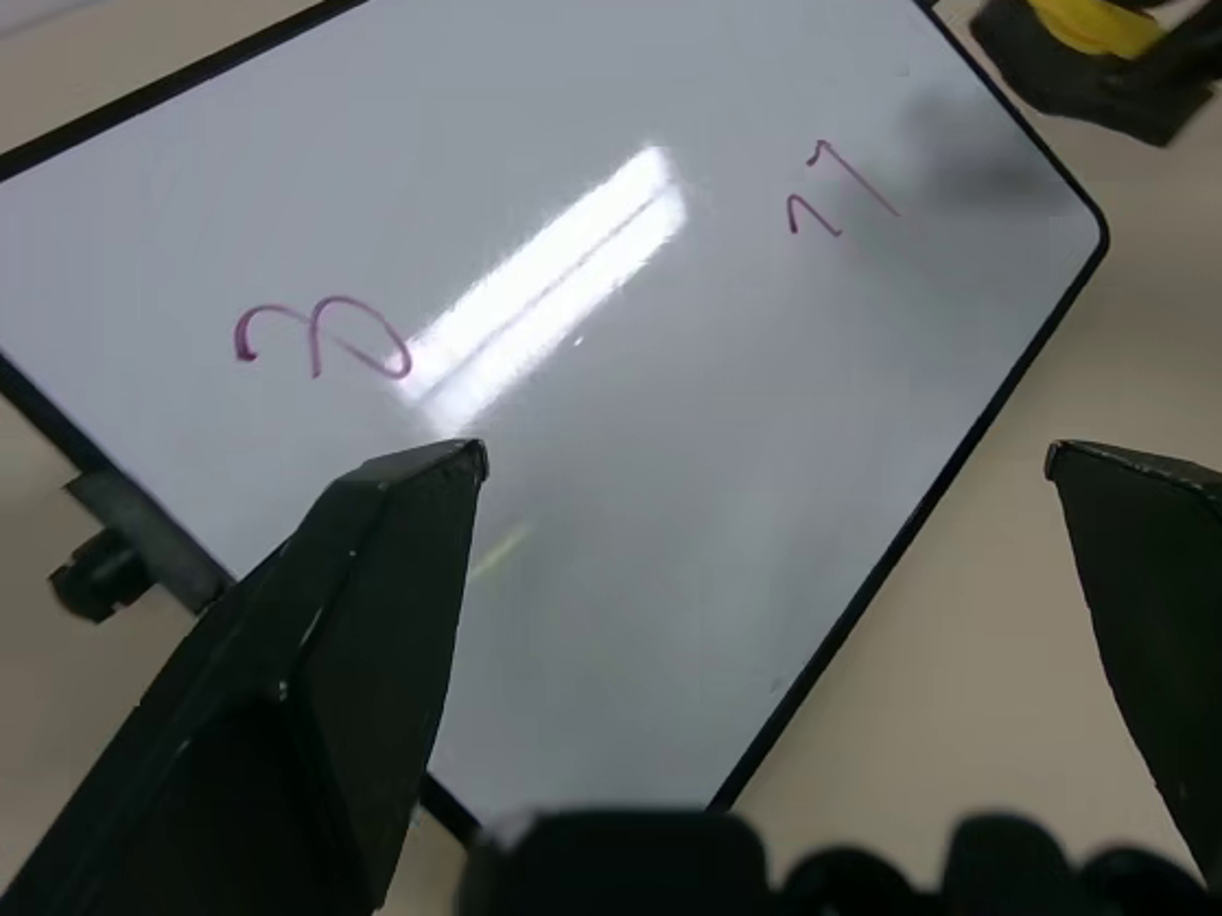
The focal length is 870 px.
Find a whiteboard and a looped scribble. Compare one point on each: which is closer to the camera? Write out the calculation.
Whiteboard: pixel (547, 206), depth ≈ 21.3 cm
Looped scribble: pixel (245, 353), depth ≈ 17.4 cm
Compare the depths: 17.4 < 21.3
Closer to the camera: looped scribble
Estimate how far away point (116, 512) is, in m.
0.155
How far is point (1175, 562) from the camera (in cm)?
7.9
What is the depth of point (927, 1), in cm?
29.8
